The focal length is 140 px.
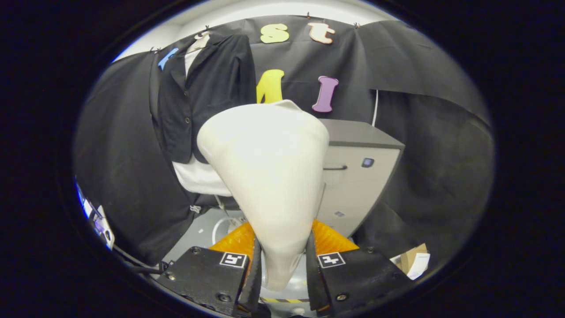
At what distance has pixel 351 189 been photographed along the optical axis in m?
0.490

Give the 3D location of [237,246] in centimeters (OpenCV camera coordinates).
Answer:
(-3.5, 6.7, 8.3)

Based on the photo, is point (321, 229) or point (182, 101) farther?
point (182, 101)

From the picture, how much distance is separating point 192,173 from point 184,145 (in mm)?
144

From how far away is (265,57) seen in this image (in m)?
0.635

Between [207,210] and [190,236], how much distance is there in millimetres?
440

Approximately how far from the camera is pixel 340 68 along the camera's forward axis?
0.696m

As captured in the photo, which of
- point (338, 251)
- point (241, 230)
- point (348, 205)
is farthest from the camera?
point (348, 205)

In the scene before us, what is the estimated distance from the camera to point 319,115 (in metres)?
0.894

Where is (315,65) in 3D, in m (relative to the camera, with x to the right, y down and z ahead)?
(0.182, -0.708, 0.684)

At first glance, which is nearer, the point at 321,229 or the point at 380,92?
the point at 321,229

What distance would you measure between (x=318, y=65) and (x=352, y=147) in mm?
728

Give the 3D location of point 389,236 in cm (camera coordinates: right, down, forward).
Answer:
(71.6, 57.6, 69.0)

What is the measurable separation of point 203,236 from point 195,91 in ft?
4.553

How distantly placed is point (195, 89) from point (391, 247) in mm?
1445

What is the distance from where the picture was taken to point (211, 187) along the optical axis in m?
0.553

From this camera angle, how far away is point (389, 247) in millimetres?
651

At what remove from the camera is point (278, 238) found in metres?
0.098

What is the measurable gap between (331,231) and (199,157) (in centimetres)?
52.5

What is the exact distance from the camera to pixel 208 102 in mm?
399

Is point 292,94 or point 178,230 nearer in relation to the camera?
point 292,94

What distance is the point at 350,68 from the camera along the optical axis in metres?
0.686

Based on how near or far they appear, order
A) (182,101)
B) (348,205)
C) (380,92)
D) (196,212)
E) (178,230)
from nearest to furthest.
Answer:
1. (182,101)
2. (348,205)
3. (380,92)
4. (178,230)
5. (196,212)
